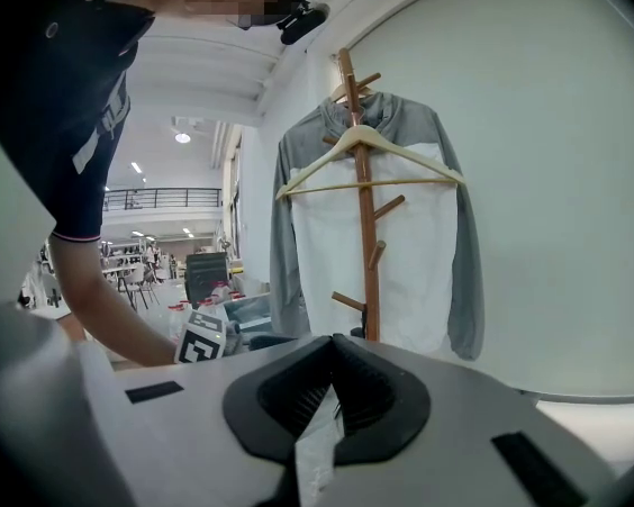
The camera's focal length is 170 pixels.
Estimate the distance from the camera to the point at [407, 204]. Round it. Say it as you would aloud. thirty-five centimetres
Tell me if the point at [394, 218] is beyond 18 centimetres from the camera. yes
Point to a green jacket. not in this picture
